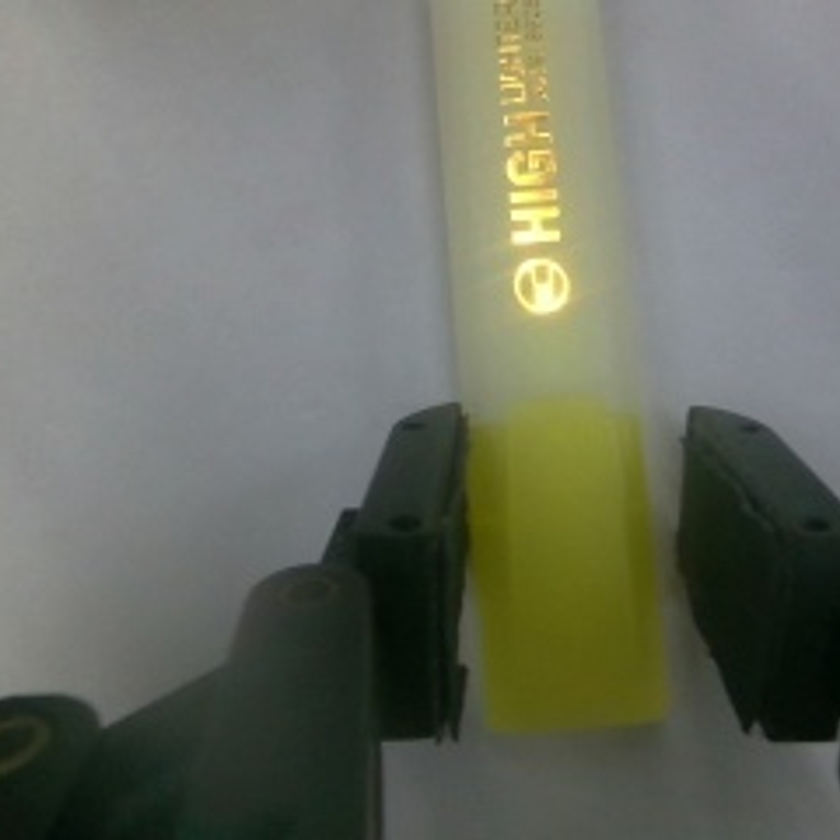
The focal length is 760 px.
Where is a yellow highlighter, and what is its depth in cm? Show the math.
Pixel: (547, 355)
Edges: (458, 369), (632, 353)
Size in pixels = sqrt((632 - 458)**2 + (369 - 353)**2) = 175 px
True size ~ 2.1 cm
Distance from the camera = focal length * true size / size in pixels = 760 * 2.1 / 175 = 9.1 cm
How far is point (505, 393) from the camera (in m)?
0.09
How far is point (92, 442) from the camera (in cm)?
11.4
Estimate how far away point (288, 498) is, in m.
0.11
